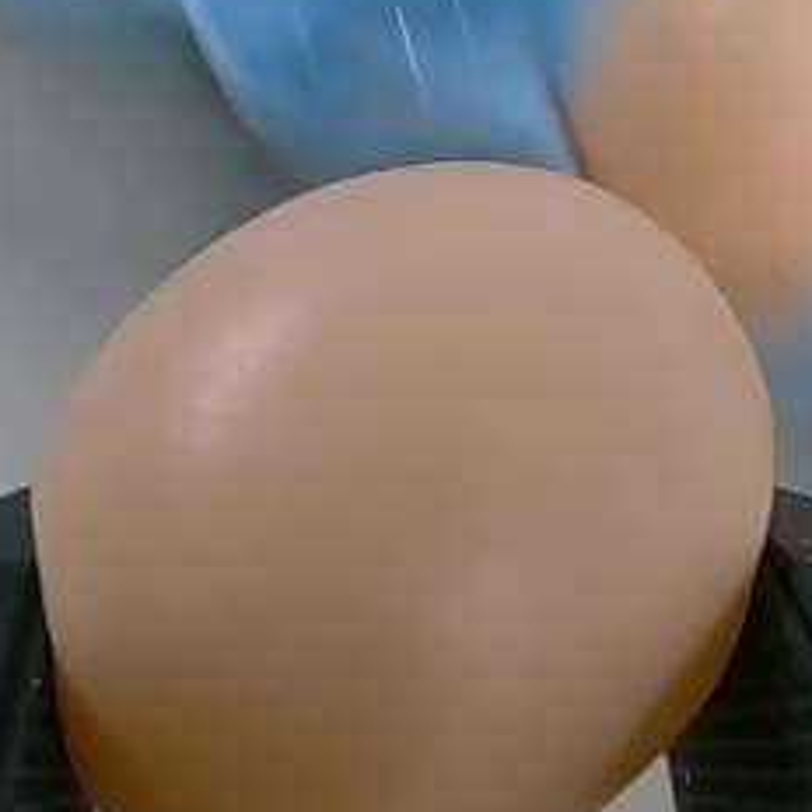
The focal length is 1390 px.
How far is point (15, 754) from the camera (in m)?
0.063
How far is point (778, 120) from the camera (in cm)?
12.8
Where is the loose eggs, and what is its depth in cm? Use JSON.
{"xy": [404, 533], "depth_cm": 6.9}
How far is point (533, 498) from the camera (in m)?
0.070
